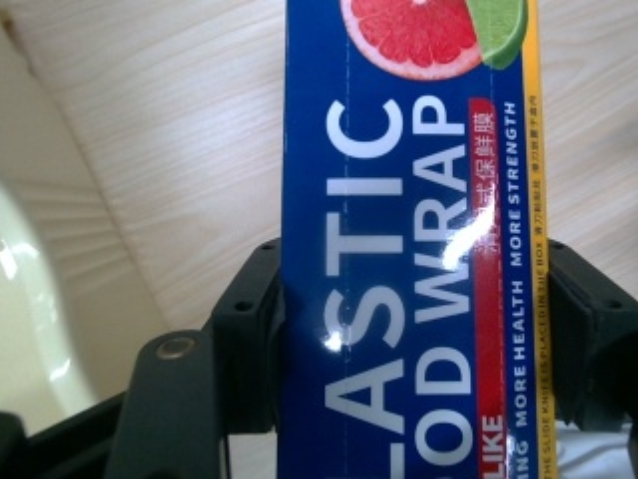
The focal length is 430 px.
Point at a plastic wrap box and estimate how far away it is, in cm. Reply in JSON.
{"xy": [407, 248], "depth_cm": 8.5}
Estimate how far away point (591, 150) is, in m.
0.365
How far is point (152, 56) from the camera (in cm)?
28.2
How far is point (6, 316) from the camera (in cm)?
27.5
